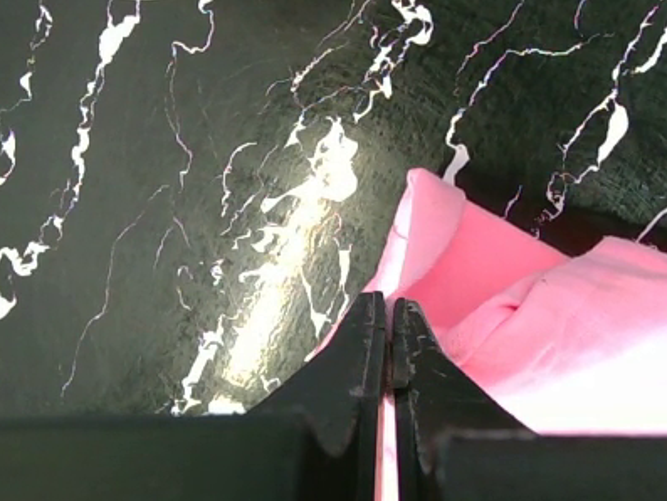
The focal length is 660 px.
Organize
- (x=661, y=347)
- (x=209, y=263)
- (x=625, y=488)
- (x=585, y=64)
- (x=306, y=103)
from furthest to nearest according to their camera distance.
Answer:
(x=209, y=263) > (x=306, y=103) > (x=585, y=64) > (x=661, y=347) > (x=625, y=488)

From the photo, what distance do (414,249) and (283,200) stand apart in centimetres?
7.5

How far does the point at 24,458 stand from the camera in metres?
0.035

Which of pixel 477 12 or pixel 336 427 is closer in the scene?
pixel 336 427

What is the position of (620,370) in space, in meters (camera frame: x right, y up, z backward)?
(0.114, -0.048, -0.251)

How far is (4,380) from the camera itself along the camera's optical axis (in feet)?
1.228

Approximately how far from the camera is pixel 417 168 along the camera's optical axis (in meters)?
0.305

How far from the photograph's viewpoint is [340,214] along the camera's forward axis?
31.7 centimetres

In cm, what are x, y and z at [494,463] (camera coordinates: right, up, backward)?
(0.8, -1.1, -3.3)

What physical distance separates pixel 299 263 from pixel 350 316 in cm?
19.7

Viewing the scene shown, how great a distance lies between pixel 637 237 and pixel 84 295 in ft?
0.909

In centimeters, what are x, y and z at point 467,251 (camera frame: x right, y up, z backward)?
(6.0, 0.0, -28.7)

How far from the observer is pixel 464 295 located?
0.287 metres

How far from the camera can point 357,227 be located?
12.45 inches

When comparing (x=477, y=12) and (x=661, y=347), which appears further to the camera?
(x=477, y=12)

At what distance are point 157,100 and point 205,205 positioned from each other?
5.7 cm

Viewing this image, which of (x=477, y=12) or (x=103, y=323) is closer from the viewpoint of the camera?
(x=477, y=12)

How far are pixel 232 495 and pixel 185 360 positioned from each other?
1.068 ft

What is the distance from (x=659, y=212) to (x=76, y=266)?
0.289 meters

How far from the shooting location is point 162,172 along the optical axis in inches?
13.13

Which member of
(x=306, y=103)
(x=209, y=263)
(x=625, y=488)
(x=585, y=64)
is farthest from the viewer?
(x=209, y=263)

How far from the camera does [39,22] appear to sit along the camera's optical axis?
33.5cm

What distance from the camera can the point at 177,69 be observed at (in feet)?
1.060
